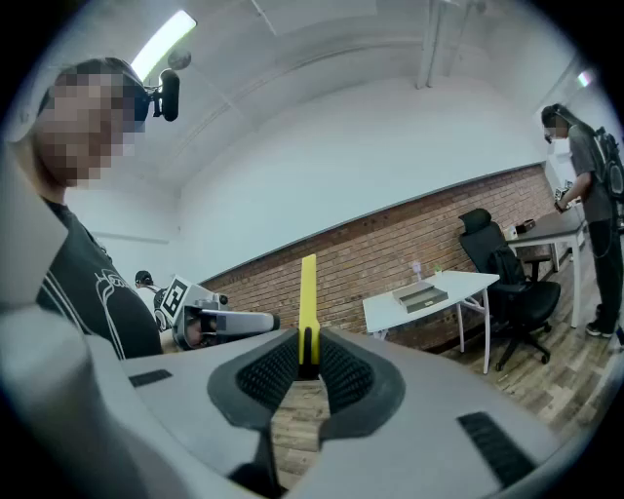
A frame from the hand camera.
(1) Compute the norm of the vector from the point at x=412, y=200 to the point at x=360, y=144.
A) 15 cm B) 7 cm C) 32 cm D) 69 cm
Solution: D) 69 cm
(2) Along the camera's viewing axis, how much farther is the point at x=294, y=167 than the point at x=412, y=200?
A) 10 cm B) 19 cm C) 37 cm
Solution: B) 19 cm
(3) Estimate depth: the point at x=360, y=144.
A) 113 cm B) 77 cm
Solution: A) 113 cm
